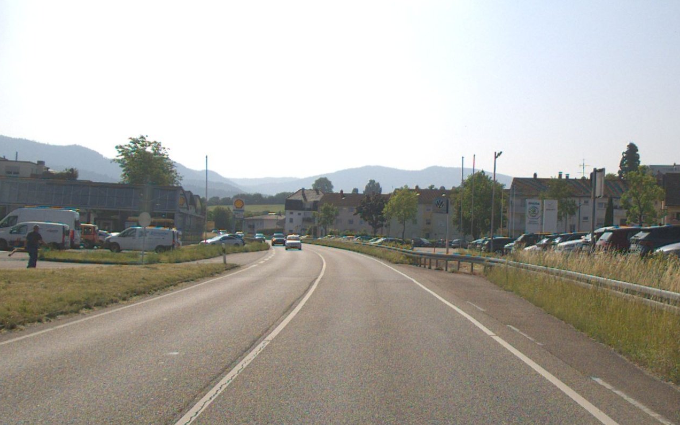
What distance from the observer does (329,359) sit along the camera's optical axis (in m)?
11.1

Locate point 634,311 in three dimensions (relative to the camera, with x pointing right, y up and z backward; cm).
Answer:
(465, -149, -1328)

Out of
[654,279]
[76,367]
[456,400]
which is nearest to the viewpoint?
[456,400]

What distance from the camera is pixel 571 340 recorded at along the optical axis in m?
13.6

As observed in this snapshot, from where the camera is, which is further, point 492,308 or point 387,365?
point 492,308

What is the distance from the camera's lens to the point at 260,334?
1423cm

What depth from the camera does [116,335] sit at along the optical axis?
1409 cm

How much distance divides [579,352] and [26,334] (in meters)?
8.80

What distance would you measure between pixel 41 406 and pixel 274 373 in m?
2.69

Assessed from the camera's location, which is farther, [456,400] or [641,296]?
[641,296]

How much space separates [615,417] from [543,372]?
2.64 metres

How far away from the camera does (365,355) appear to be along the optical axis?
11.5 m

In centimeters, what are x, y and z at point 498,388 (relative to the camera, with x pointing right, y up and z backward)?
(166, -176, -889)

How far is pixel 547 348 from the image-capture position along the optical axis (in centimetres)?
1231

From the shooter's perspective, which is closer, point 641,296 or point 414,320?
point 641,296

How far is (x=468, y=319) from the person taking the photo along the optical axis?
54.8ft

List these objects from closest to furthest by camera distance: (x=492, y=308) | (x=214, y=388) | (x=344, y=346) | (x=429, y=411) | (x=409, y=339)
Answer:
(x=429, y=411), (x=214, y=388), (x=344, y=346), (x=409, y=339), (x=492, y=308)

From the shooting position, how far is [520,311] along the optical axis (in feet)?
63.1

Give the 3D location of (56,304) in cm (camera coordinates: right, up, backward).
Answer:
(-559, -176, -1761)

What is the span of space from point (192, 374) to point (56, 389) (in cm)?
151

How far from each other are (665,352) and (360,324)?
21.2 feet

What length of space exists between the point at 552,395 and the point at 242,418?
10.2ft

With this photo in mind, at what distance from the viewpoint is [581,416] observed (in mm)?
7468
